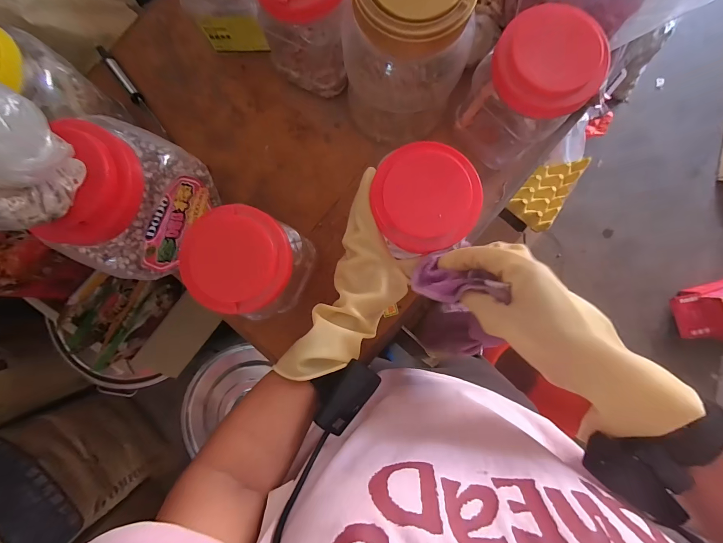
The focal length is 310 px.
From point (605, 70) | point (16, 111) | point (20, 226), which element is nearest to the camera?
point (16, 111)

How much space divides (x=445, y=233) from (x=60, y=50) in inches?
32.45

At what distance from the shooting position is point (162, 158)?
347mm

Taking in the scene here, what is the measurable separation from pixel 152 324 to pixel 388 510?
0.609m

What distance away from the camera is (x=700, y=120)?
126.6 cm

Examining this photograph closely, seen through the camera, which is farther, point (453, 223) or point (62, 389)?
point (62, 389)

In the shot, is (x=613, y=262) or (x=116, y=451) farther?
(x=613, y=262)

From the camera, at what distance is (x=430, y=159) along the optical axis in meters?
0.315

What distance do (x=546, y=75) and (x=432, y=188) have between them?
0.175 meters

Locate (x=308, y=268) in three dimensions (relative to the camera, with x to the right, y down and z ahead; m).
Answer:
(-0.078, -0.005, 0.450)

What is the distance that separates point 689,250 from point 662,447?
1507mm

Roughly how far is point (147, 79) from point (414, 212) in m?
0.495

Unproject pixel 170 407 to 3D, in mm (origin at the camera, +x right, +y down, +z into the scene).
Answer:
(-765, 544, 1223)

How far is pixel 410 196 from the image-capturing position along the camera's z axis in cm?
31.4

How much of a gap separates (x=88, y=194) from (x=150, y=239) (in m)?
0.074

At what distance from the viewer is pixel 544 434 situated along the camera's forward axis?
0.320 meters

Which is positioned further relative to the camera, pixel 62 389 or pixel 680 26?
pixel 680 26

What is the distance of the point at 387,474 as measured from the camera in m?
0.212

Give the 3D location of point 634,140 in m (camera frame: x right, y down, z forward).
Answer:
(1.100, -0.528, 1.233)

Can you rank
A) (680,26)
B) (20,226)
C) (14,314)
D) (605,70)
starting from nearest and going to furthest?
1. (20,226)
2. (605,70)
3. (14,314)
4. (680,26)

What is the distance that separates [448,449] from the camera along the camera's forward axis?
0.246 m

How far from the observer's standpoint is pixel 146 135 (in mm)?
385

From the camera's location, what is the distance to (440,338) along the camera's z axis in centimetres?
37.7
